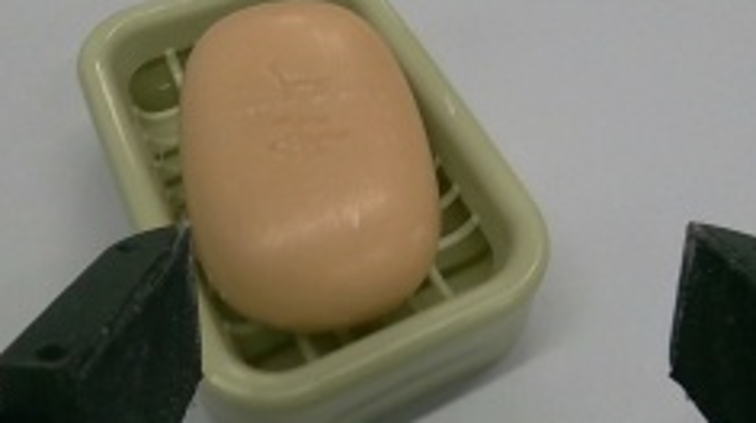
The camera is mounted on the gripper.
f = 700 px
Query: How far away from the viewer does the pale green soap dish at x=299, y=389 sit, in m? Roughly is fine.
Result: 0.14 m
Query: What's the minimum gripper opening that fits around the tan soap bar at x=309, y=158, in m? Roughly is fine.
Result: 0.05 m
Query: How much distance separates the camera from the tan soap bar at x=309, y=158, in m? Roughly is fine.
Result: 0.15 m
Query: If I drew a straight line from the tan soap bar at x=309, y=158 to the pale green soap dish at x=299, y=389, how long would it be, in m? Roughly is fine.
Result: 0.05 m
